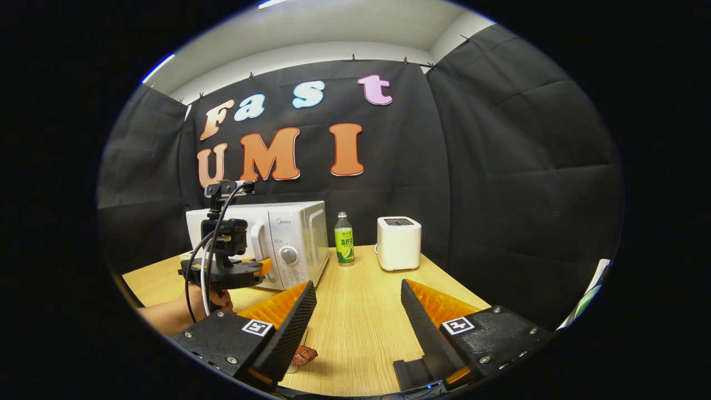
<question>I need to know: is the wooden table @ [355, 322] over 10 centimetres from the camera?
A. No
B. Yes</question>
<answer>B.</answer>
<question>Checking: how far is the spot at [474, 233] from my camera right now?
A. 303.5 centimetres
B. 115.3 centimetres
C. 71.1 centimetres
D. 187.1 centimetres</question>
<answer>C.</answer>
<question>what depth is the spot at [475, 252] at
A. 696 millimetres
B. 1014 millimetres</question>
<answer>A.</answer>
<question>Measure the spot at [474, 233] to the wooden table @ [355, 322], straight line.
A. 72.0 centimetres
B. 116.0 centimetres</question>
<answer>A.</answer>
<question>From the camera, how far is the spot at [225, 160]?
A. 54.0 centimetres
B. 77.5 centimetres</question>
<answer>B.</answer>
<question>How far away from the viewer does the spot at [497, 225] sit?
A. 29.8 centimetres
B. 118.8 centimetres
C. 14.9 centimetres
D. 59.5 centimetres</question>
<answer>D.</answer>
